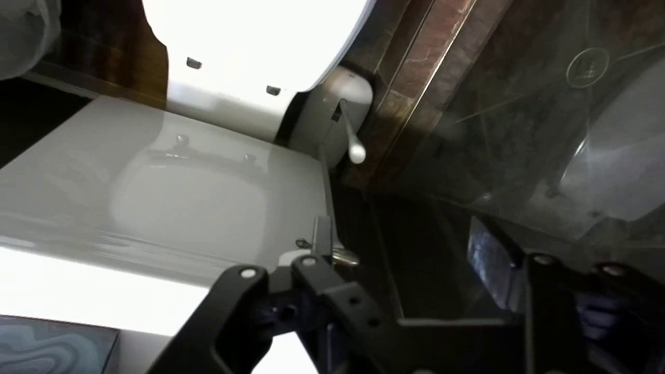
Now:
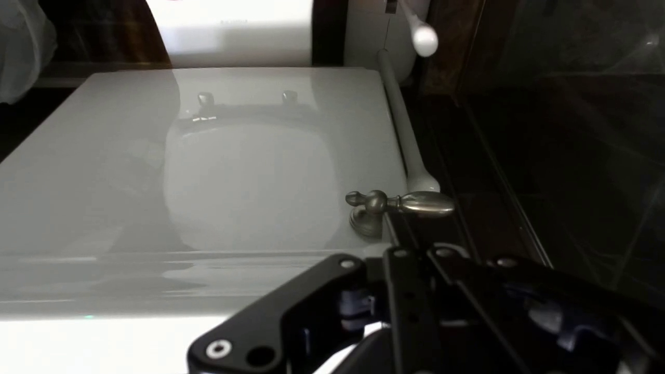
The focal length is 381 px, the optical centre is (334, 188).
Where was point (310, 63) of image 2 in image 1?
[273, 141]
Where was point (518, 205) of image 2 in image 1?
[390, 282]
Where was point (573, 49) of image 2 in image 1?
[447, 184]
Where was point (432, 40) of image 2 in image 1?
[362, 155]
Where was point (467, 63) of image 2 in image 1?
[378, 171]
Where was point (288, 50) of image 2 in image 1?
[261, 127]
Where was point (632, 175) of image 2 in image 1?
[464, 279]
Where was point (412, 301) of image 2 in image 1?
on the gripper
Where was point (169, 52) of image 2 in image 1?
[169, 98]
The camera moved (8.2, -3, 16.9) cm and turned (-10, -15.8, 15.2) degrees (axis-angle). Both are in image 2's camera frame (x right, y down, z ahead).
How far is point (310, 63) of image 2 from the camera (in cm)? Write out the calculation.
In image 1: (273, 141)
Lens distortion: small
With the camera's turn undone = (273, 141) rotated by (10, 15.8, -15.2) degrees = (358, 77)
Disparity in x = 358 − 310 = 48 px
Pixels from centre = 358 − 334 = 24 px
Depth = (focal length × move right − pixels from centre × move ahead) / disparity = (381 × 8.2 − 24 × 16.9) / 48 = (3124.2 − 405.6) / 48 = 2718.6 / 48 = 56.6 cm
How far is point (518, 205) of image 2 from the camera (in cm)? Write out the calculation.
In image 1: (390, 282)
Lens distortion: small
With the camera's turn undone = (390, 282) rotated by (10, 15.8, -15.2) degrees = (517, 186)
Disparity in y = 186 − 205 = -19 px
Pixels from centre = 186 − 188 = -2 px
Depth = (focal length × move down − pixels from centre × move ahead) / disparity = (381 × (-3) − (-2) × 16.9) / (-19) = (-1143 − (-33.8)) / (-19) = -1109.2 / (-19) = 58.4 cm
